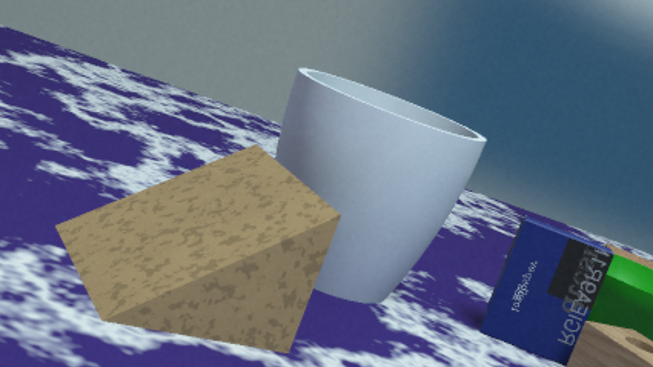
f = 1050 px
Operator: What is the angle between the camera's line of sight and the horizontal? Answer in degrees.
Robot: 10°
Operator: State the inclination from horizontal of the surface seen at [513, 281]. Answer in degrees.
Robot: 90°
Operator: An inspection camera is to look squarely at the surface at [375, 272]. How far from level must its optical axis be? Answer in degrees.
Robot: 17°
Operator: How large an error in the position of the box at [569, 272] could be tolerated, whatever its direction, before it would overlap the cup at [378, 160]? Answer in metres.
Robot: 0.033 metres
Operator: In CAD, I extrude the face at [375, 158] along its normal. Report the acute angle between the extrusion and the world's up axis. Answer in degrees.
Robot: 85°
